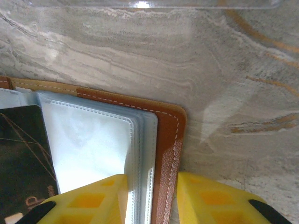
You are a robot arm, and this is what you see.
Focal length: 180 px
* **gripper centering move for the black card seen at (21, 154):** Left by 2.8 inches, up by 0.3 inches.
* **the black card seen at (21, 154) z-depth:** 3.9 inches.
